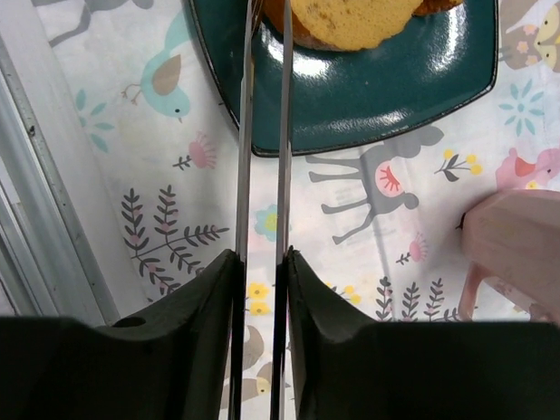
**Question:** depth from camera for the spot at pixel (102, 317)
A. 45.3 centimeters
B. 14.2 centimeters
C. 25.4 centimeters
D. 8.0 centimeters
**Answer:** C

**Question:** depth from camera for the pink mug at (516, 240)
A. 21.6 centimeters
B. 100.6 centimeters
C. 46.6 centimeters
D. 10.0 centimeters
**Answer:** A

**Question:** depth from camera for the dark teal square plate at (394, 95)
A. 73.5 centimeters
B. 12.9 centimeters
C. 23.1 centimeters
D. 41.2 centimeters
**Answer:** C

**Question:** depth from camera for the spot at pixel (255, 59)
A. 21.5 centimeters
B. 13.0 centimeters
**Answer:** A

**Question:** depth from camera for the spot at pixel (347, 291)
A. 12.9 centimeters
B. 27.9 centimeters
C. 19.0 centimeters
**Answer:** B

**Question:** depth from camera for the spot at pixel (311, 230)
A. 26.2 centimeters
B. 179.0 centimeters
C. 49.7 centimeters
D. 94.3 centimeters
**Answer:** A

